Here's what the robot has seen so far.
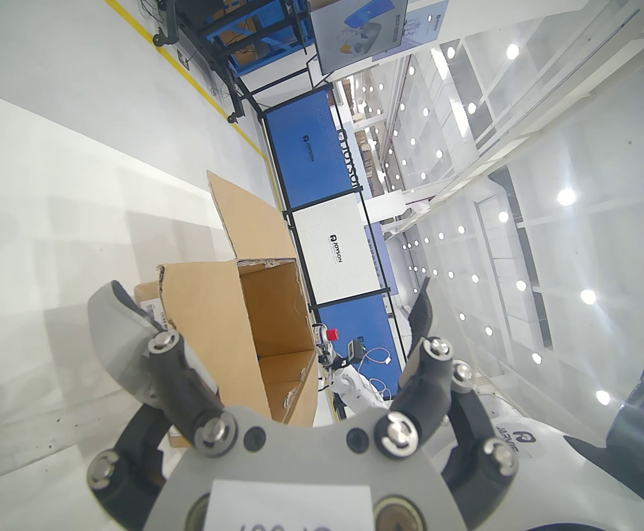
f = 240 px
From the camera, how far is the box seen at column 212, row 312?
0.22 meters
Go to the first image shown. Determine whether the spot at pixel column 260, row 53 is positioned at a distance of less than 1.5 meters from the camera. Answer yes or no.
no
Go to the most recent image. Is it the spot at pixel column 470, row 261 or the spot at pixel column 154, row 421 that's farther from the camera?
the spot at pixel column 470, row 261
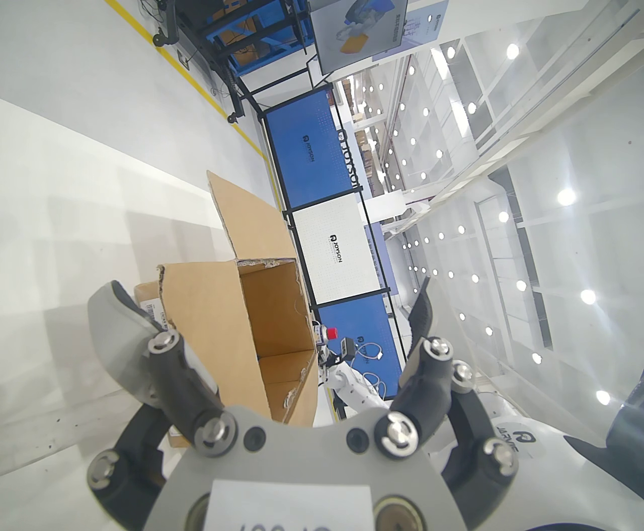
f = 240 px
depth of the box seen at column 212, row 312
0.22 meters
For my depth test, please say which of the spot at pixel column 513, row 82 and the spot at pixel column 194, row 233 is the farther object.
the spot at pixel column 513, row 82
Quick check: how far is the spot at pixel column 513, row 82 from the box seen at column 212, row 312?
5.33 meters
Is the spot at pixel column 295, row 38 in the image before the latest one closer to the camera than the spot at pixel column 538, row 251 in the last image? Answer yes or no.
yes
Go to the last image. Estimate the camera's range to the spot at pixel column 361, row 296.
3.22 meters
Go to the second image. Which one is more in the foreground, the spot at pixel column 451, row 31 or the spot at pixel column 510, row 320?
the spot at pixel column 451, row 31
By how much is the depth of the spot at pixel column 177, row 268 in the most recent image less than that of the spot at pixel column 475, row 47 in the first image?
3.16 meters
